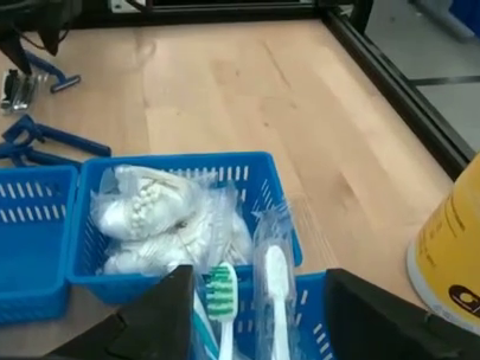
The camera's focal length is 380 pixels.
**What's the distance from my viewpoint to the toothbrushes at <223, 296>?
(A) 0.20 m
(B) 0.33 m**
(A) 0.20 m

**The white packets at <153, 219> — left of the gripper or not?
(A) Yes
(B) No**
(A) Yes

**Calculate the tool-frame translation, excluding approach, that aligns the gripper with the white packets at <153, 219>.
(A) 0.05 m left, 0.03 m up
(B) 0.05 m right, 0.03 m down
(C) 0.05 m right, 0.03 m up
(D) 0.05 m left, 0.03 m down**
(D) 0.05 m left, 0.03 m down

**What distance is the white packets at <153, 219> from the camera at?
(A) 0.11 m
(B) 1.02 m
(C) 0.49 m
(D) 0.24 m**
(D) 0.24 m

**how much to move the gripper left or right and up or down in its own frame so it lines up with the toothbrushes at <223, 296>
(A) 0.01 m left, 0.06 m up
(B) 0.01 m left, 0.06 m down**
(B) 0.01 m left, 0.06 m down

